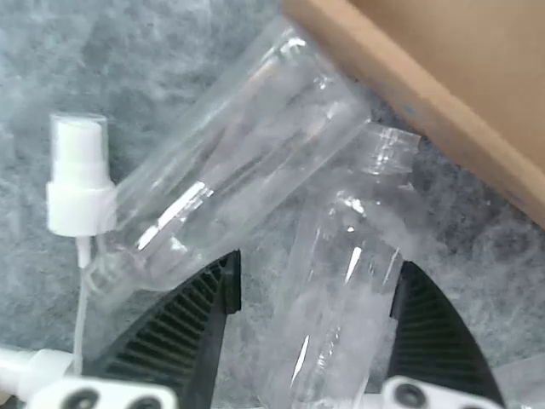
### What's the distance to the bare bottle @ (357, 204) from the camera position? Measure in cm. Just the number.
15.4

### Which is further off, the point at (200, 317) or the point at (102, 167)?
point at (102, 167)

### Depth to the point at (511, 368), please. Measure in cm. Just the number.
17.5

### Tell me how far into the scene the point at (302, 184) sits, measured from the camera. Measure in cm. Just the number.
15.1

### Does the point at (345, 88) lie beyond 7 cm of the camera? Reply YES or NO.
YES

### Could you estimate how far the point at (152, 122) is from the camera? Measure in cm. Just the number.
14.6

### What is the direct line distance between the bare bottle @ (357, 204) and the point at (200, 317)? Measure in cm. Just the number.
7.9

